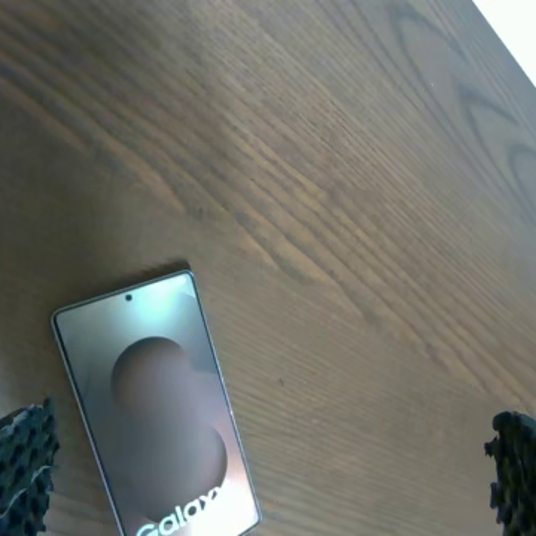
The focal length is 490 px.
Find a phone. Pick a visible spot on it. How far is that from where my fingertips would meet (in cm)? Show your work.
Where the fingertips would meet: pixel (280, 440), depth ≈ 9.5 cm
Phone: pixel (137, 350), depth ≈ 25.6 cm
Forward = object depth - fingertip depth = 25.6 - 9.5 = 16.1 cm
Right of the fingertips ≈ -7.7 cm
Down from the fingertips ≈ 0.9 cm
Straight-line distance = √(forward² + right² + down²) = √(16.1² + (-7.7)² + 0.9²) = 17.9 cm
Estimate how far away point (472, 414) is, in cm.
45.2
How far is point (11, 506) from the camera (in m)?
0.08
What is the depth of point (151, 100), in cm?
27.6
